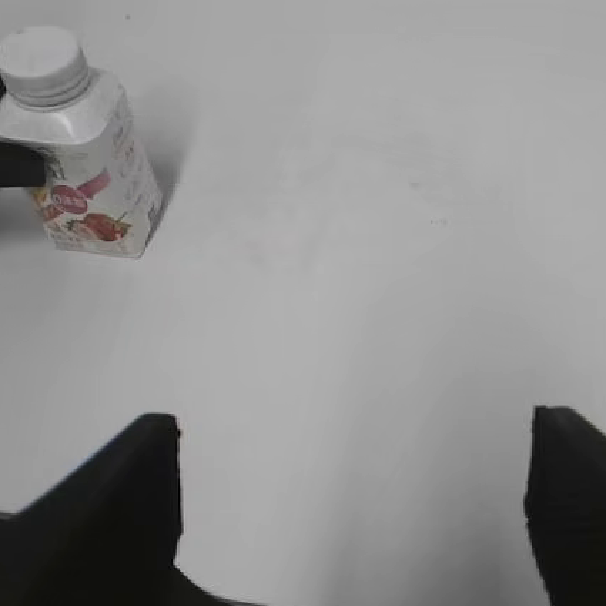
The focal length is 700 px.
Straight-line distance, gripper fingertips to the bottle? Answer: Distance is 29.4 centimeters.
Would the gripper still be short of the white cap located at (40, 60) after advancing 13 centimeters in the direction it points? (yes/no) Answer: yes
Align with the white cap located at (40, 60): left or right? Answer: Hmm, left.
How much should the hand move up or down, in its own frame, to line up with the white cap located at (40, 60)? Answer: Go 4.5 centimeters up.
